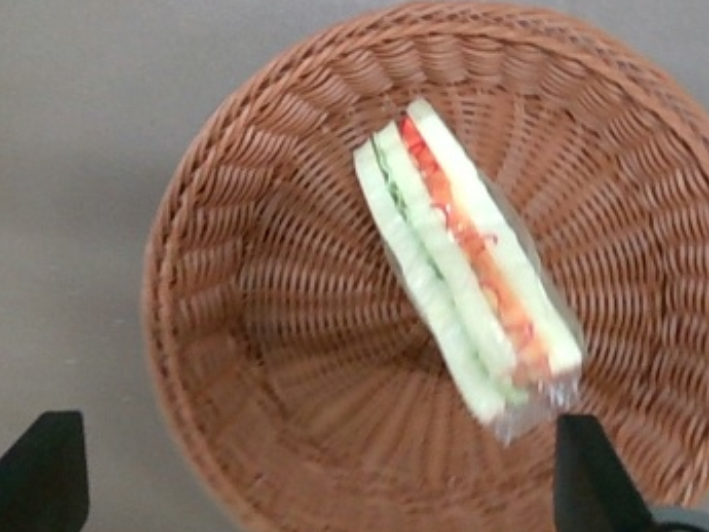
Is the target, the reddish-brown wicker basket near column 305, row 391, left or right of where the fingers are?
Left
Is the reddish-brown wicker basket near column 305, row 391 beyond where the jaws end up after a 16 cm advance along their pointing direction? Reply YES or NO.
YES
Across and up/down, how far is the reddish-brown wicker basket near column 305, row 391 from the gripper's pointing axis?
Left 2.9 cm, down 10.5 cm
